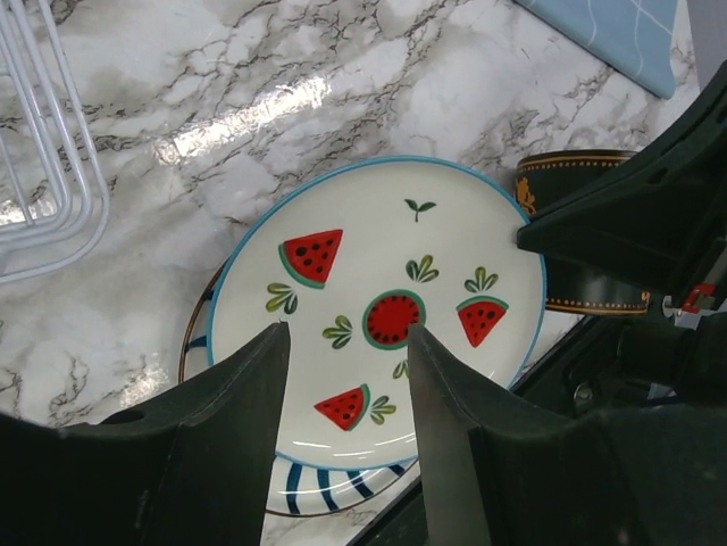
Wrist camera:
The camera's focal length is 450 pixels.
Which direction in the picture, right or left, would the black decorated mug travel if it were pushed directly toward the gripper?
Options: right | left
left
To keep a napkin apart from the dish rack at (53,190), which side of the photo, left or right, should it be placed on?
Options: right | left
right
To push the black decorated mug toward the gripper, which side of it should your hand go on, left or right, as seen from the camera?
Options: left | right
right
